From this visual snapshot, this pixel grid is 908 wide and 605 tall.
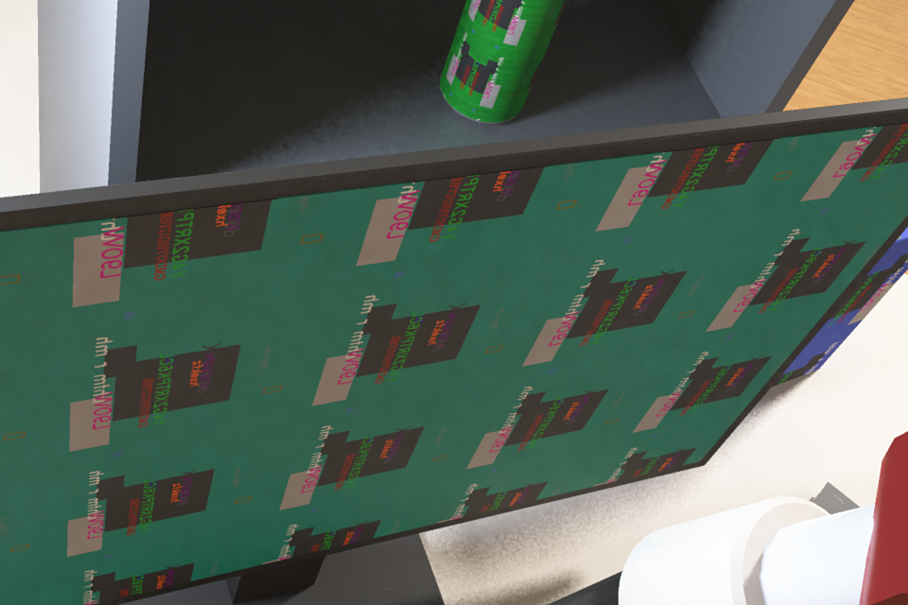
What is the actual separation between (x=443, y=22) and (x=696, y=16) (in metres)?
0.17

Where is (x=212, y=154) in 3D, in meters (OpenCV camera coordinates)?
(-0.133, -0.082, 0.705)

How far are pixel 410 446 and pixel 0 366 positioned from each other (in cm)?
25.3

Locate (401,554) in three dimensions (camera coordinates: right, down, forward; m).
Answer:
(-0.036, 0.172, 0.873)

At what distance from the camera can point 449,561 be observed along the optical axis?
890 millimetres

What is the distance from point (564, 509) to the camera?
93.7cm

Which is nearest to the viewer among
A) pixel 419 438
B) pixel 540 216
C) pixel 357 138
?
pixel 540 216

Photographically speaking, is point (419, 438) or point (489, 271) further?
point (419, 438)

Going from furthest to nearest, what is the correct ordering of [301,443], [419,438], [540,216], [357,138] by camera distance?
[357,138]
[419,438]
[301,443]
[540,216]

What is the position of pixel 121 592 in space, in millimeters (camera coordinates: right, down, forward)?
(-186, 162, 718)

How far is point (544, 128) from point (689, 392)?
7.19 inches

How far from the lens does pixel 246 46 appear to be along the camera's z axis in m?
0.76

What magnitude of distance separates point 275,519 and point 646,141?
0.32 metres

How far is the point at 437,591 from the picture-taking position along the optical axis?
0.86m

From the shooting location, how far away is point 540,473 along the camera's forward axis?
79.1 centimetres

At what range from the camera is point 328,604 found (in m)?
0.84

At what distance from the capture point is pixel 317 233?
494mm

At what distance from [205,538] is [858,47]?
2519mm

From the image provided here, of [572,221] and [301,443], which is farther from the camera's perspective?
[301,443]

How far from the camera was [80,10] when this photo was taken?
2.127ft

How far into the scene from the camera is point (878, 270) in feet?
3.06

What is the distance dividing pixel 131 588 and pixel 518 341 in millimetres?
270
